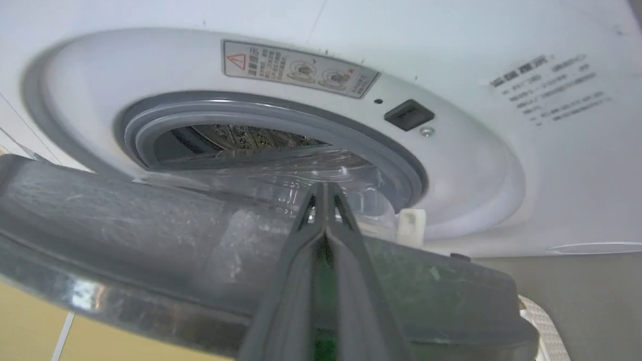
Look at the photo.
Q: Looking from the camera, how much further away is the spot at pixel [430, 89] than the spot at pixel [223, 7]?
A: 25 millimeters
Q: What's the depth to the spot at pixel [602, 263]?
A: 393 millimeters
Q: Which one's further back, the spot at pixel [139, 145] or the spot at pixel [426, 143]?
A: the spot at pixel [139, 145]
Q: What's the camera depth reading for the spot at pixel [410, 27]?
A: 89 millimeters
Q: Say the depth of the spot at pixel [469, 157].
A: 201 millimeters
